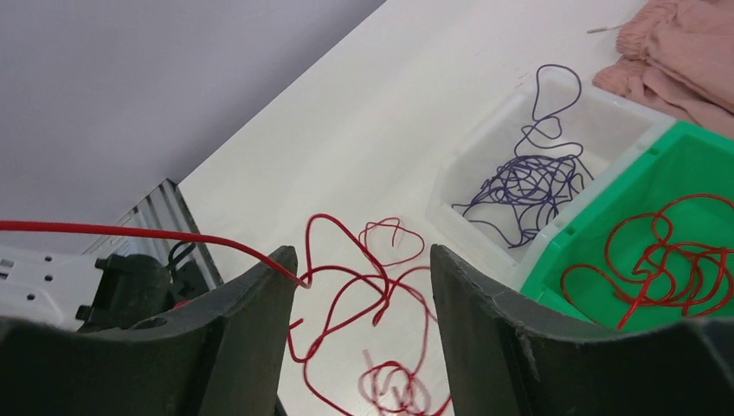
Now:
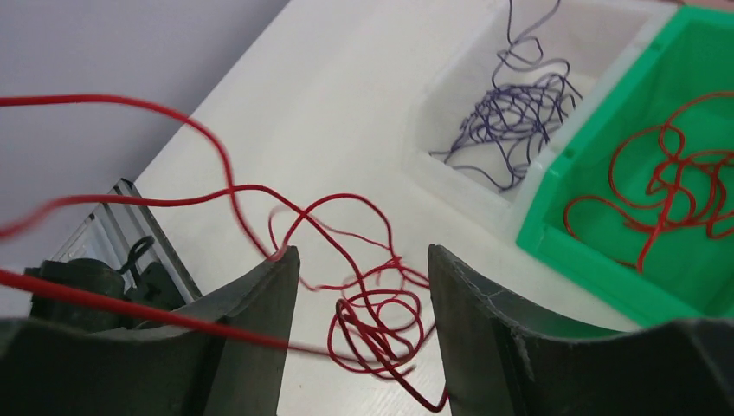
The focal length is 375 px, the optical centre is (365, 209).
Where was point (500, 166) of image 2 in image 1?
[512, 226]
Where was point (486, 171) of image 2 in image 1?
[499, 227]
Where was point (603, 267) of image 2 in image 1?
hidden
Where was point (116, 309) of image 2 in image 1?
[161, 301]
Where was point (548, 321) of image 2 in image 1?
on the gripper
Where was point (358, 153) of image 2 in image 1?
[387, 192]
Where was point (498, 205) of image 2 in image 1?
[505, 262]
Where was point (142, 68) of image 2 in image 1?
[203, 85]
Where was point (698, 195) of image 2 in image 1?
[679, 278]
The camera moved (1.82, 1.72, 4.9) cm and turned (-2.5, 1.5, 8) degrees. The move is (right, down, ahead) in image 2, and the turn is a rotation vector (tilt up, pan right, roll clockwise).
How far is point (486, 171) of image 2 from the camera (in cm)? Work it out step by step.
In image 1: (499, 227)
Lens distortion: small
Without the rotation = (499, 227) rotated by (2.5, -1.5, -8) degrees = (488, 193)
Parallax in y = 193 - 171 = 22 px
Pixels from centre = 193 - 209 = -16 px
Depth = (focal length * move down - pixels from centre * move ahead) / parallax = (375 * 1.72 - (-16) * 4.9) / 22 = (645 - (-78.4)) / 22 = 723.4 / 22 = 32.9 cm
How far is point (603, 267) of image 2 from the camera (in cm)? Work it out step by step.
In image 1: hidden, so can't triangulate
Estimated depth ≈ 22.9 cm
